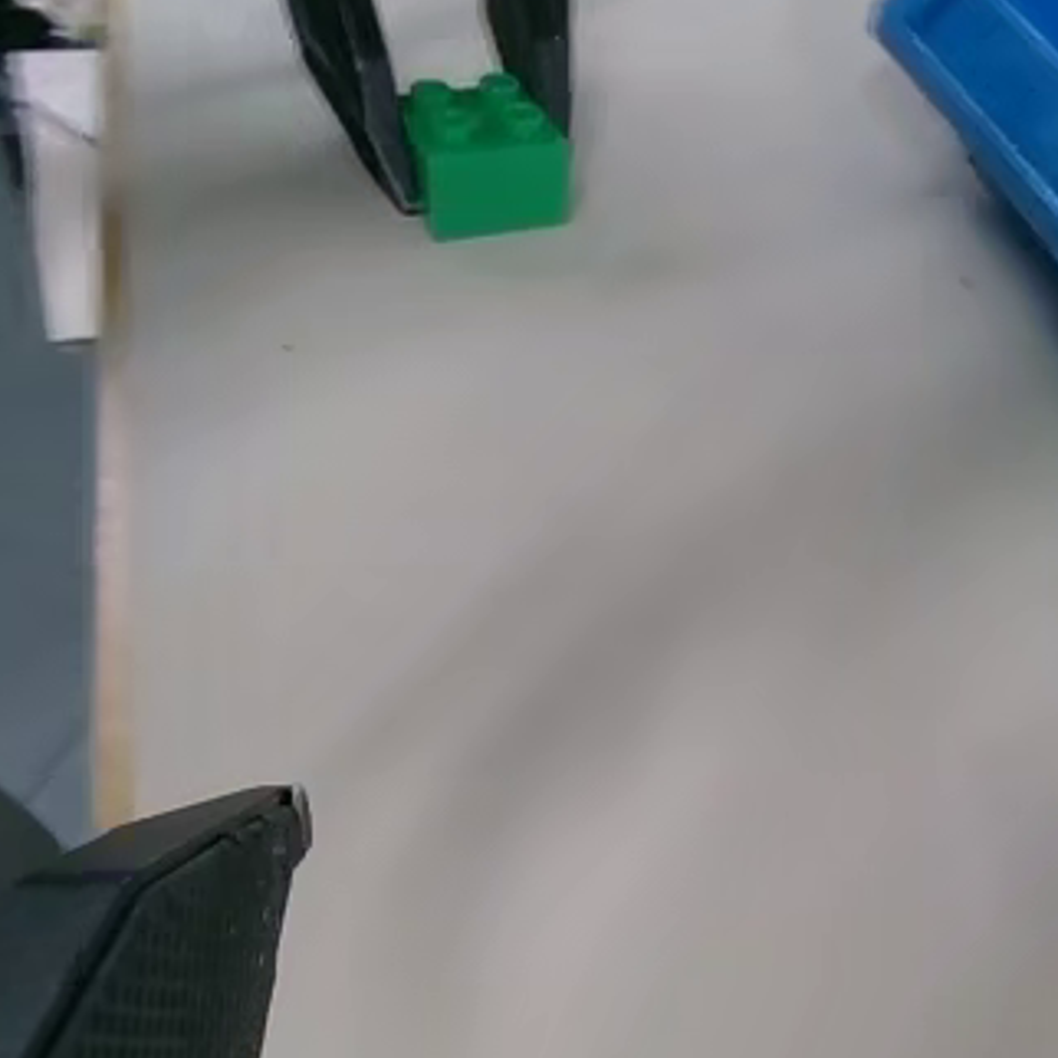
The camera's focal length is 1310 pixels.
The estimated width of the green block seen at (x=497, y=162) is 3.4 centimetres.
